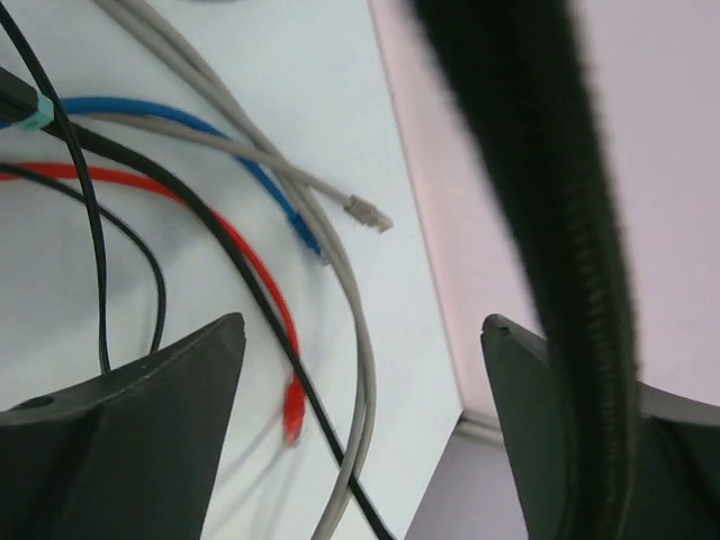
Need depth of the blurred red plug near (294, 420) from the camera. Measure in inches. Just the number.
11.5
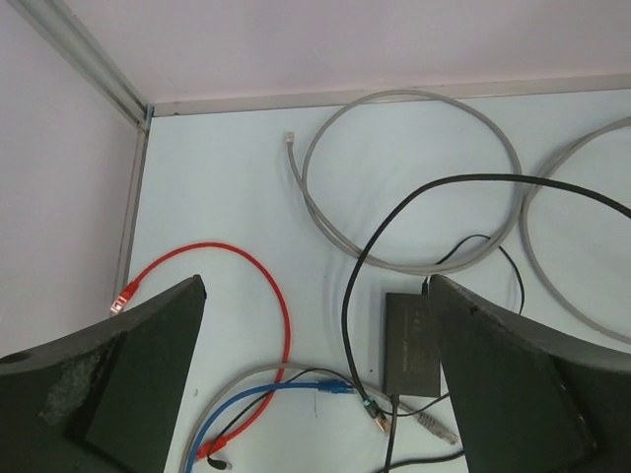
Need depth of the surface at (322, 141) from the camera. Measure in inches. Just the number.
20.7
